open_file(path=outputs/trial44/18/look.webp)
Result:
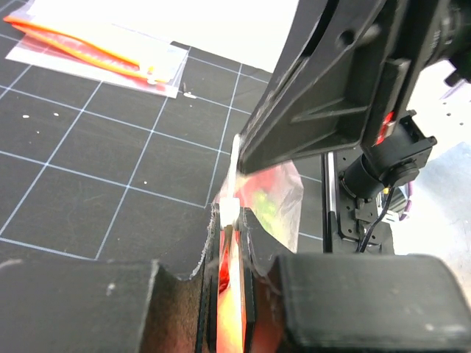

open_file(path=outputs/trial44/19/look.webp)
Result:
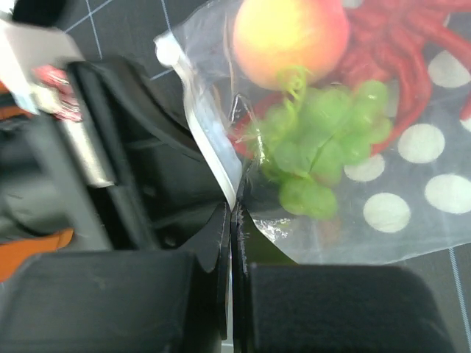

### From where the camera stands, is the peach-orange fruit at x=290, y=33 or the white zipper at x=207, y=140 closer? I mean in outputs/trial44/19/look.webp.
white zipper

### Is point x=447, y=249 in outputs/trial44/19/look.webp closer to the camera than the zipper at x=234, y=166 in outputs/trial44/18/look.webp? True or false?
false

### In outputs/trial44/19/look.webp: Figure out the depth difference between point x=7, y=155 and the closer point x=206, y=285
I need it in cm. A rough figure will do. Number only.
9

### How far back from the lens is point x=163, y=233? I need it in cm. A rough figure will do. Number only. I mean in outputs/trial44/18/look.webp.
37

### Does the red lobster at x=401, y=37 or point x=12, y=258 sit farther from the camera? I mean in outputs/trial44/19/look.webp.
point x=12, y=258

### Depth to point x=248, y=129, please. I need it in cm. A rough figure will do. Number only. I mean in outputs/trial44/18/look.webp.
15

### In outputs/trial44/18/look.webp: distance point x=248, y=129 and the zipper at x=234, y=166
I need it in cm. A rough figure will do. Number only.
2

